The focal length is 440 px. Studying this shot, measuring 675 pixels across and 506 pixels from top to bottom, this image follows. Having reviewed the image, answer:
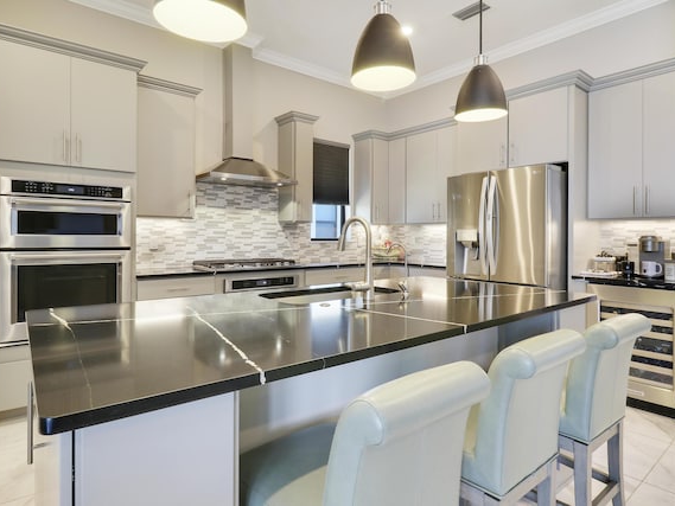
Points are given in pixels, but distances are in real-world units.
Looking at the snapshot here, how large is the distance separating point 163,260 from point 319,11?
2637mm

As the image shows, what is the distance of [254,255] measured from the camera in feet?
15.3

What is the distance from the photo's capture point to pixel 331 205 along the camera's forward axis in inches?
215

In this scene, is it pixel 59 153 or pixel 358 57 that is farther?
pixel 59 153

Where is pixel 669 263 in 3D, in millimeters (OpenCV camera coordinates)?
(2418, 78, 3244)

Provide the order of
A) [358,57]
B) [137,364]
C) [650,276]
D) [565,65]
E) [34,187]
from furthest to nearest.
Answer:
1. [565,65]
2. [650,276]
3. [34,187]
4. [358,57]
5. [137,364]

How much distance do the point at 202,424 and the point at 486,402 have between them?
73 cm

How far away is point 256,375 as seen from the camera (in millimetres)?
945

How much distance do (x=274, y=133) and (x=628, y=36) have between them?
3.35 meters

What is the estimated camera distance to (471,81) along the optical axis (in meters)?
2.48

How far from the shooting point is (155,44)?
3.96 metres

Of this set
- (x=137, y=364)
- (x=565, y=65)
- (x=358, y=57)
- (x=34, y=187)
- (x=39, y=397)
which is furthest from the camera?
(x=565, y=65)

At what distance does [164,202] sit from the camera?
12.3 feet

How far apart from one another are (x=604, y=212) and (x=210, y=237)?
11.6ft

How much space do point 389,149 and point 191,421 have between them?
4943 millimetres

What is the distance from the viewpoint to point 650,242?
3.41 m

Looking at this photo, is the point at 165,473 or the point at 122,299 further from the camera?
the point at 122,299

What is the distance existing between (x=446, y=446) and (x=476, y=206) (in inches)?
134

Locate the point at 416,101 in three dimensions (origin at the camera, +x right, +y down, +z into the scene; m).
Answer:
(0.99, -1.90, 5.52)

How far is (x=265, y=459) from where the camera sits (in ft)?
3.88

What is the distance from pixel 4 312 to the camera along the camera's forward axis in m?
2.78

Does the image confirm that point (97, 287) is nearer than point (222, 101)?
Yes

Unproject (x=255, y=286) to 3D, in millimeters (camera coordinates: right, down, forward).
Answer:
(-730, 295, 3886)
